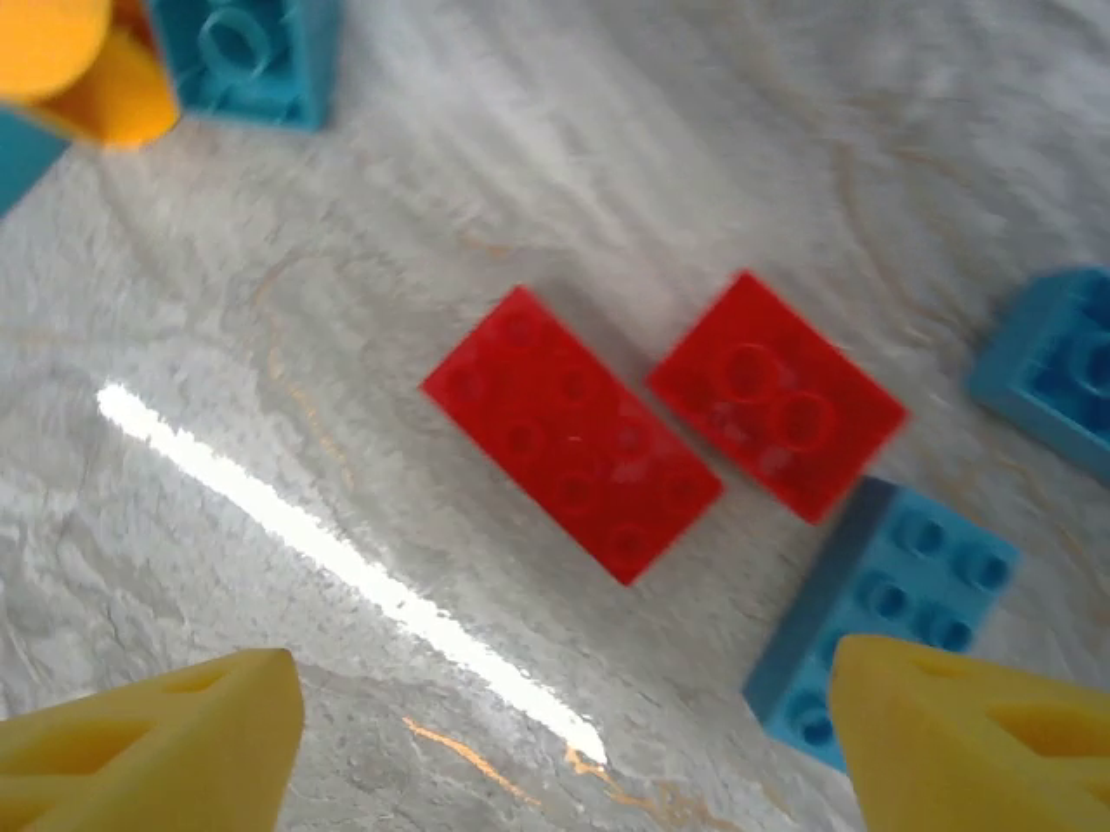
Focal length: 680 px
So the gripper opens to 2 inches. Is the red rectangular plastic brick at [573, 455] too wide for it?
Nope.
On screen, relative to the blue brick at [885, 614], is the red rectangular plastic brick at [573, 455] up or down?
Up.
Horizontal direction for moving the red rectangular plastic brick at [573, 455] to the blue brick at [885, 614]? (left/right)
Right.
